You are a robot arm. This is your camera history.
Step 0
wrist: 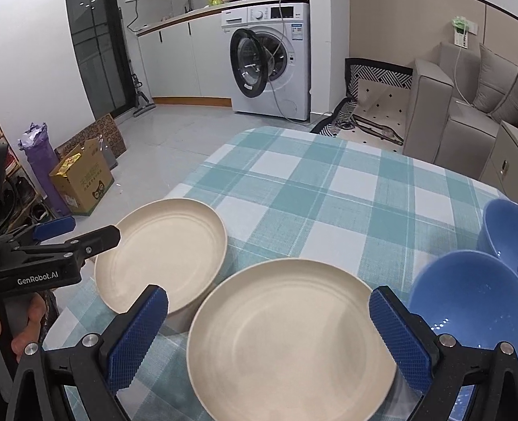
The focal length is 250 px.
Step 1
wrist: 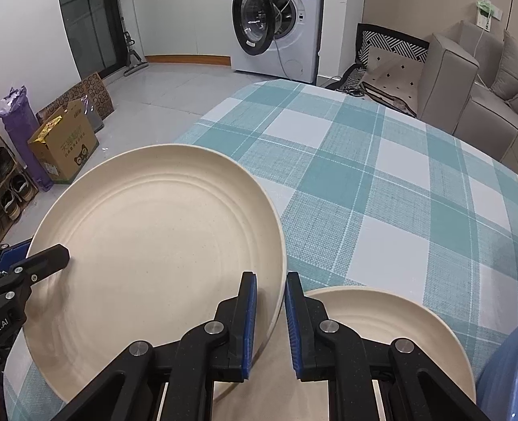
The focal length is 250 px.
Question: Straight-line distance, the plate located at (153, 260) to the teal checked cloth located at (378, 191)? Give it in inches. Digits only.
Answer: 9.0

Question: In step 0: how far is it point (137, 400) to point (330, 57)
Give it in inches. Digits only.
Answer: 65.1

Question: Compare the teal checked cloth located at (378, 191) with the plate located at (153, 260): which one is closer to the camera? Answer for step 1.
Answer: plate

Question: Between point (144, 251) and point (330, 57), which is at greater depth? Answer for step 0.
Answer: point (330, 57)

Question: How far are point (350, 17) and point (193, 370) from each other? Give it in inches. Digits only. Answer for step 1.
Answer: 64.2

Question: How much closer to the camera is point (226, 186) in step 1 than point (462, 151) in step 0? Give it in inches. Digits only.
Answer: 29.3

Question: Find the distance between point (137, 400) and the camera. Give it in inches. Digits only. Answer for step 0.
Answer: 7.1

